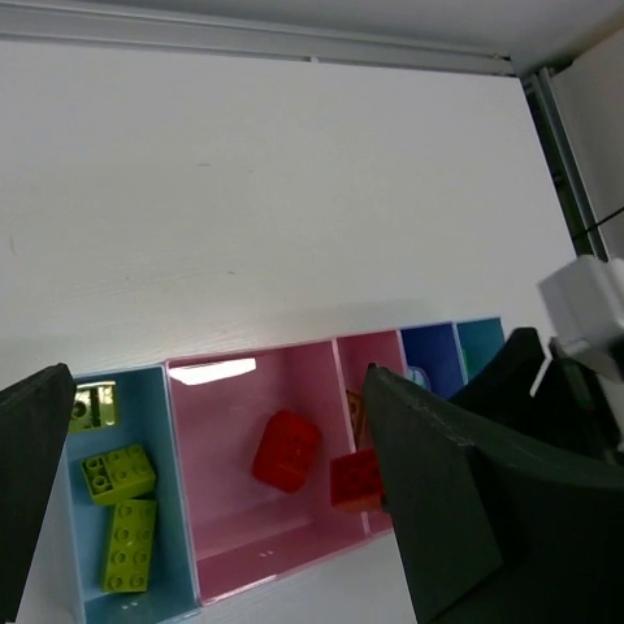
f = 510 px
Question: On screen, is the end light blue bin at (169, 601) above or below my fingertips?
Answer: below

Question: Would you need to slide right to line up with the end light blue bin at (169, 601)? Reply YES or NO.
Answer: NO

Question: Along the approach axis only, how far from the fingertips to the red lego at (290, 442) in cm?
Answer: 10.8 cm

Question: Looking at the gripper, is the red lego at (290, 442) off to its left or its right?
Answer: right

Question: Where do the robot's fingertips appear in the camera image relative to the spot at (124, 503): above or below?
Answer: above

